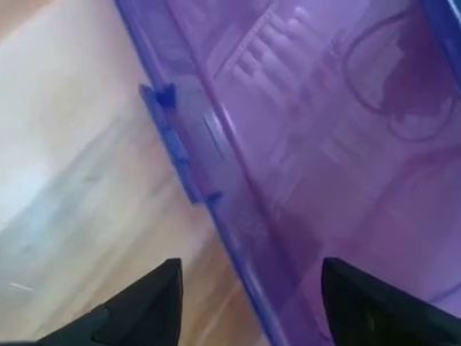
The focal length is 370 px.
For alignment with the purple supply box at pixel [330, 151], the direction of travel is right.
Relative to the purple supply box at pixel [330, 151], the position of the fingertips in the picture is lower.
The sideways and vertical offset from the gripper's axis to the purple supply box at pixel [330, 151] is 3.1 cm to the right and 2.8 cm up.
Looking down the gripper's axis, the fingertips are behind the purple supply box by 4.6 cm.
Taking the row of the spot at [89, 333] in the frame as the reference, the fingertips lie above it.
